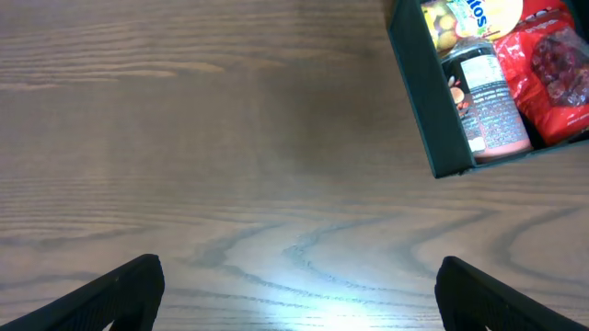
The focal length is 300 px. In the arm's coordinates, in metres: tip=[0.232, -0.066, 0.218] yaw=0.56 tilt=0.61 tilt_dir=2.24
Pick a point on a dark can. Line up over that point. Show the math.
Dark can: at (488, 102)
Spot straight below the gripper: (312, 229)
Error right in the picture: about 0.150 m
Error up in the picture: about 0.110 m
Picture right, in the arm's axes = (cos(yaw), sin(yaw)) = (cos(0.56), sin(0.56)) = (0.847, 0.531)
Picture up, in the arm's axes = (-sin(yaw), cos(yaw)) = (-0.531, 0.847)
Move = error right * picture right + error up * picture up = 0.150 * (0.847, 0.531) + 0.110 * (-0.531, 0.847) = (0.069, 0.173) m
New position = tip + move = (0.232, -0.066) + (0.069, 0.173) = (0.301, 0.107) m
Length of the move = sqrt(0.069^2 + 0.173^2) = 0.186 m
Lined up to begin with (within 0.02 m)? 0.186 >= 0.02, so no
